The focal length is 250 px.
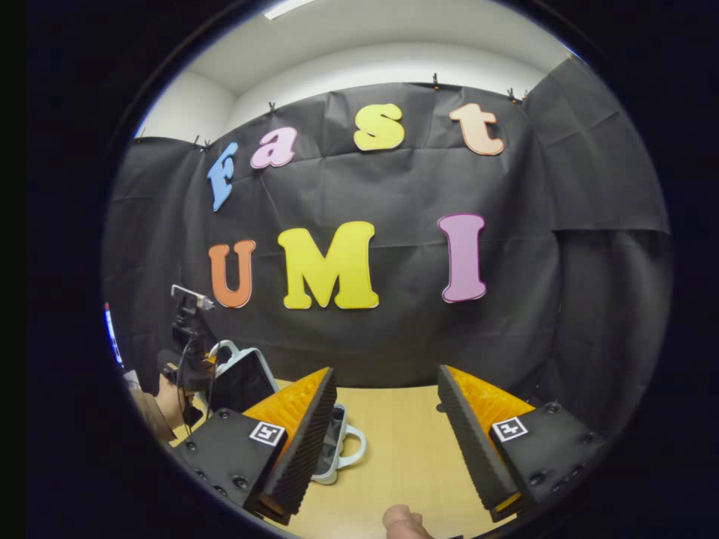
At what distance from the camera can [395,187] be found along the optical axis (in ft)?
2.464

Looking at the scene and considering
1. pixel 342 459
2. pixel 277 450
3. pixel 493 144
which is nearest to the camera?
pixel 277 450

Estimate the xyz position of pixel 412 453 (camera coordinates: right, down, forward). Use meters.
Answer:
(0.130, 0.555, 0.470)

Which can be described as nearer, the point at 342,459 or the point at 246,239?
the point at 342,459

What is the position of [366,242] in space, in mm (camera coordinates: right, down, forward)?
(22, -96, 765)

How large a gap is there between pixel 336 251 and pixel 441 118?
0.684 m

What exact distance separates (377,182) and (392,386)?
32.00 inches

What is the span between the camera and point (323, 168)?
797mm

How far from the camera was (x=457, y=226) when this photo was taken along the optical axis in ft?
2.342

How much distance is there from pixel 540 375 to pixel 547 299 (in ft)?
1.290

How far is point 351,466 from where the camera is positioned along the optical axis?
434 mm

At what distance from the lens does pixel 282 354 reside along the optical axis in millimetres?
866

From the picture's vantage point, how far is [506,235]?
717mm

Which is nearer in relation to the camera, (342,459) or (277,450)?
(277,450)

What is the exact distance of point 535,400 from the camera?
74.8 cm

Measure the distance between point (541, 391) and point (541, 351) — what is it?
0.285 metres

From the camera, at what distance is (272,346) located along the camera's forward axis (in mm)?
875

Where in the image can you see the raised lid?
[243,378]
